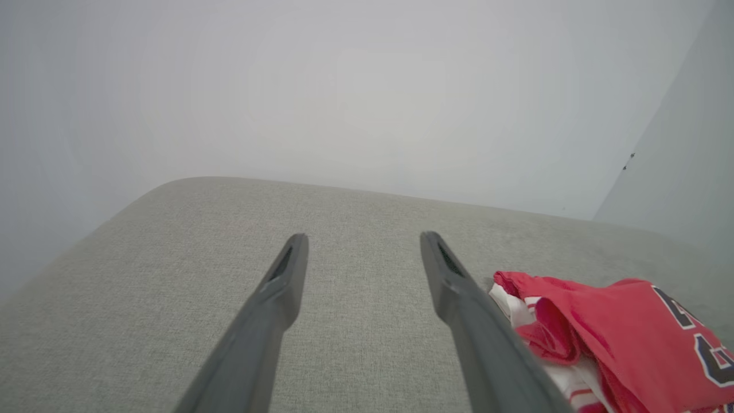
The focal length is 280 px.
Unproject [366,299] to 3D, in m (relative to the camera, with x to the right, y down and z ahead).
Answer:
(0.000, 0.094, 0.265)

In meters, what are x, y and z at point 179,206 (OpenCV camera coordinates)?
(-0.261, 0.009, 0.385)

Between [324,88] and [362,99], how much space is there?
0.237 feet

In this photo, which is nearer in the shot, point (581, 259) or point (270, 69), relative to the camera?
point (581, 259)

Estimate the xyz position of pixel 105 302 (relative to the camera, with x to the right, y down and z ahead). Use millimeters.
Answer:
(-241, 94, 247)

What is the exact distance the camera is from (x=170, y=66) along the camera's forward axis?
1.554 feet

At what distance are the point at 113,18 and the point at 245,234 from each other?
1.440 feet

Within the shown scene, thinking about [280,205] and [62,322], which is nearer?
[62,322]

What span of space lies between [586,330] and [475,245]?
0.499ft

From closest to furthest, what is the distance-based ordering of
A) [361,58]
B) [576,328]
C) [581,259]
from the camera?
[576,328] → [581,259] → [361,58]

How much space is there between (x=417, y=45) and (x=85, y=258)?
541mm

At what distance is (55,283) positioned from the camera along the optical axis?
0.852 ft

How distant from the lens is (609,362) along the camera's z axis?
0.18 meters

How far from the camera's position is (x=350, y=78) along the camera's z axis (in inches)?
19.52

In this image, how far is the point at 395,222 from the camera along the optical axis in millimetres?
370

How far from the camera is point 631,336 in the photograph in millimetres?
194

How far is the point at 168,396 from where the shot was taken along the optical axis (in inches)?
7.49

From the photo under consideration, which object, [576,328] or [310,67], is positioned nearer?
[576,328]

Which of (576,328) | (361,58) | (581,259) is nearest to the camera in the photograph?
(576,328)

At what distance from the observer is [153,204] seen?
388mm

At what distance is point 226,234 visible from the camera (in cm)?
33.5

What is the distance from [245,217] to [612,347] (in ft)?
1.27

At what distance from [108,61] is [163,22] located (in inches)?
4.99
